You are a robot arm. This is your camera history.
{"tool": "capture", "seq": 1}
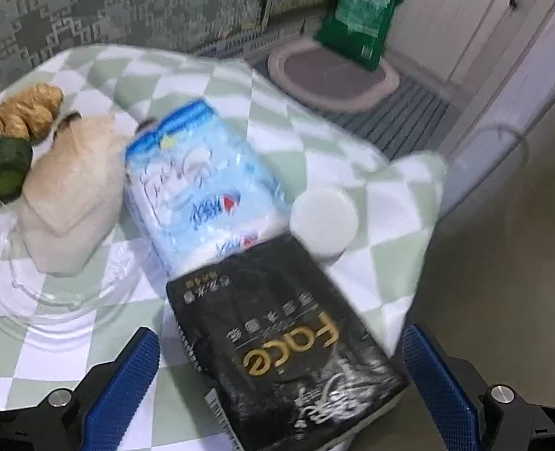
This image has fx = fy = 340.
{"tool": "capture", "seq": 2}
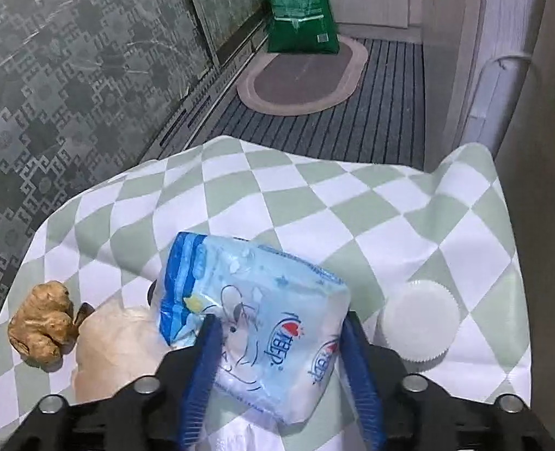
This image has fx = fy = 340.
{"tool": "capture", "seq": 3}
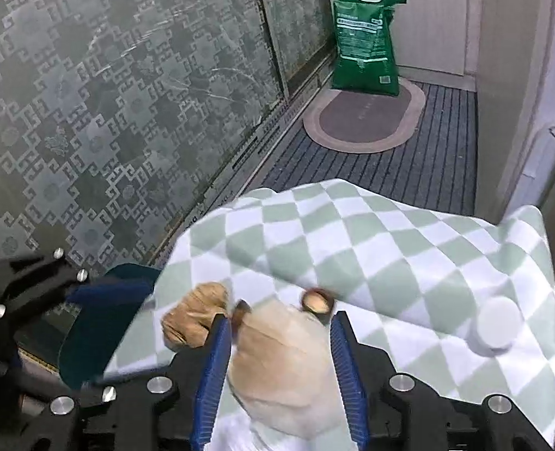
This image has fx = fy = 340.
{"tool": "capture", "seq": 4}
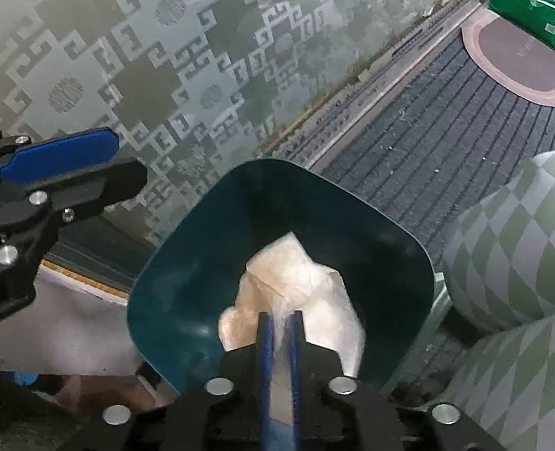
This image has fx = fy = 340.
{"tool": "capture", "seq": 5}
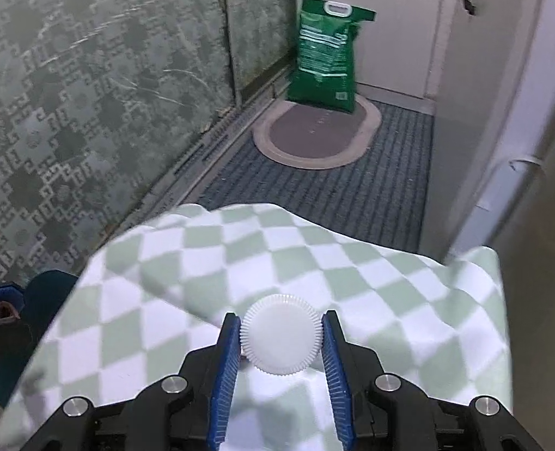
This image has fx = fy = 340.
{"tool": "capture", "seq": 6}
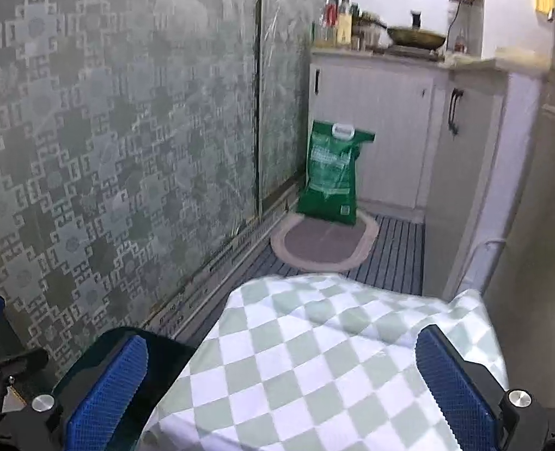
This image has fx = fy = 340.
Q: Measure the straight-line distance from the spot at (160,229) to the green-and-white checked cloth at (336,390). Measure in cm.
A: 57.5 centimetres
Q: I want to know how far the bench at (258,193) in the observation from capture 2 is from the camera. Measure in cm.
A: 17.6 centimetres
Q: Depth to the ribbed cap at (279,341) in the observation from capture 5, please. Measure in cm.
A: 11.3 centimetres
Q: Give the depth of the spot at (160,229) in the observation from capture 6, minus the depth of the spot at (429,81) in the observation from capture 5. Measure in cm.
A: -39.2 centimetres
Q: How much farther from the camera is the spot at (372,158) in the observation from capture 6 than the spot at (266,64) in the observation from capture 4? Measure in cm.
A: 106.1 centimetres
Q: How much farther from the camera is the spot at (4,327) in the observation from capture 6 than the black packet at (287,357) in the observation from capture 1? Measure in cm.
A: 26.6 centimetres
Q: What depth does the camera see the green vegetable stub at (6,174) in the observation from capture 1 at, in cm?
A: 12.3 centimetres
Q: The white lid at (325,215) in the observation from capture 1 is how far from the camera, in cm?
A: 14.2 centimetres
